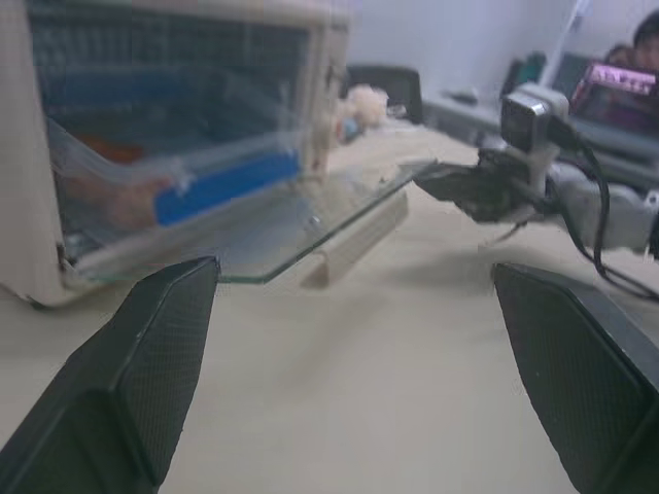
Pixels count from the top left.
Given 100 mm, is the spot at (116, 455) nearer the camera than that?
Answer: Yes
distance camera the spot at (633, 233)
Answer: About 354 mm
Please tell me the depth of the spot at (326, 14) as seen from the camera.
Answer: About 326 mm
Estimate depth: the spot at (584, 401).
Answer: About 66 mm
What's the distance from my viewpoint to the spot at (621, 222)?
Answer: About 354 mm
